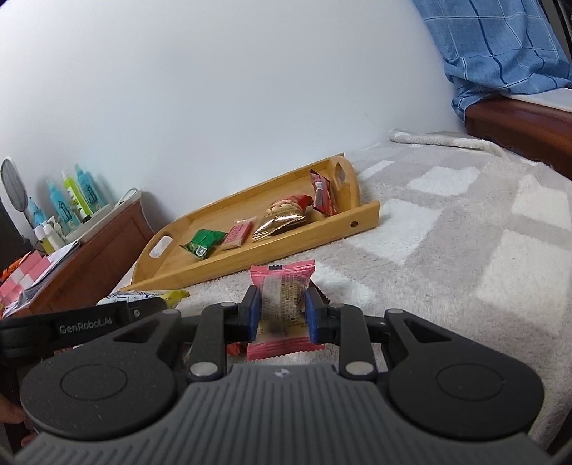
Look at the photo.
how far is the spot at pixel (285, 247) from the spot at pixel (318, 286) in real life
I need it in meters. 0.067
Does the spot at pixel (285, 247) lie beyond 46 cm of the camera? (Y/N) N
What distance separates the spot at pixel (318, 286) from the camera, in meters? 0.239
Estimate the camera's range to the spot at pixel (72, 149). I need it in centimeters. 72.4
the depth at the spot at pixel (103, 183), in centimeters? 78.0
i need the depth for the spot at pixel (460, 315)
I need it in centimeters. 15.1
